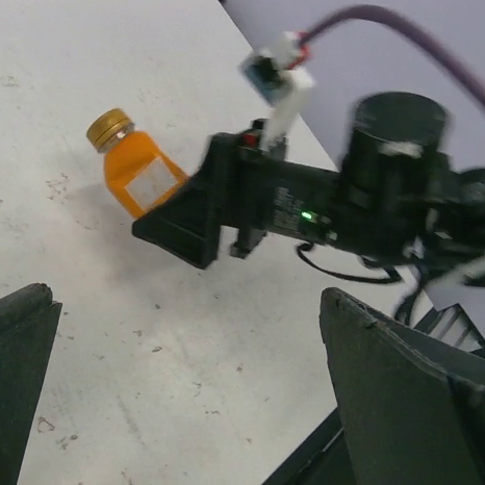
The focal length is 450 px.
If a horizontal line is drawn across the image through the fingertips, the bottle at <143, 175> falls above it.
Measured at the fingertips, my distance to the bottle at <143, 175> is 0.240 m.
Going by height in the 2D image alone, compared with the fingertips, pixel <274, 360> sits lower.
